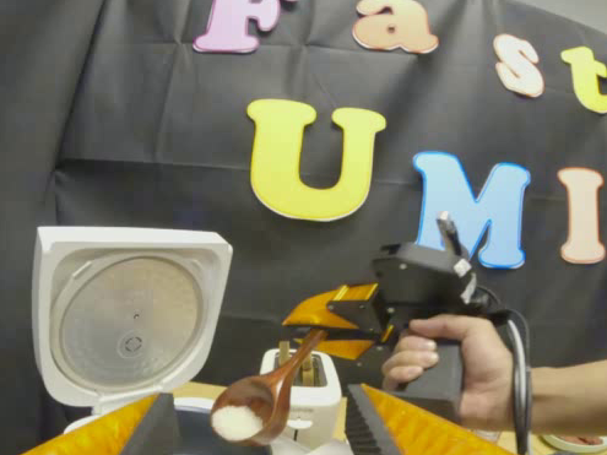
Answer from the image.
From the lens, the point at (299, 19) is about 41.8 in away.
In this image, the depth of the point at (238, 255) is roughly 39.9 in.
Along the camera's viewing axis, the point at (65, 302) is 14.1 in out.
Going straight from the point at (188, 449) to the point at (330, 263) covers 25.5 in.
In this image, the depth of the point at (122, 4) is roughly 39.9 in.
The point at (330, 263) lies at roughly 40.7 in from the camera.
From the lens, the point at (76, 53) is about 36.7 in away.
